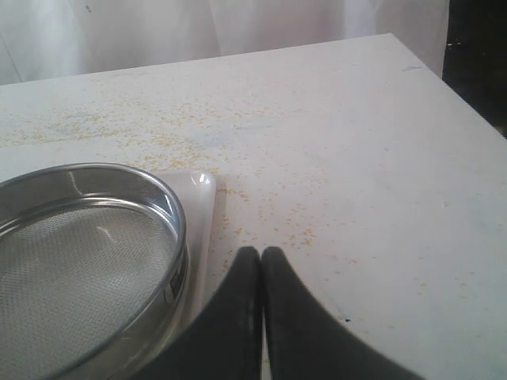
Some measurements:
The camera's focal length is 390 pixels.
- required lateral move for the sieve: left
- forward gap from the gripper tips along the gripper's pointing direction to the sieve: 0.179 m
